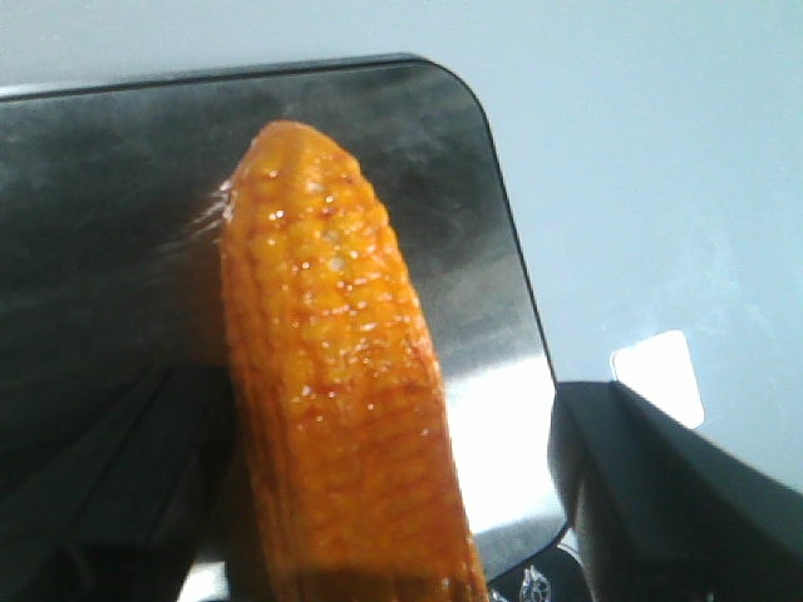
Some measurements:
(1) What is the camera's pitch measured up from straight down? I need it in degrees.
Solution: 28
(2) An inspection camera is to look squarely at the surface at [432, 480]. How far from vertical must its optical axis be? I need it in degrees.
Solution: 8
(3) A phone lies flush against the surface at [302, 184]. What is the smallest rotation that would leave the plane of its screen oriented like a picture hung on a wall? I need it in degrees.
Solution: 70
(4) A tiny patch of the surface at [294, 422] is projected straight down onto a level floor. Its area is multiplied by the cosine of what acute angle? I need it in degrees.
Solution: 39
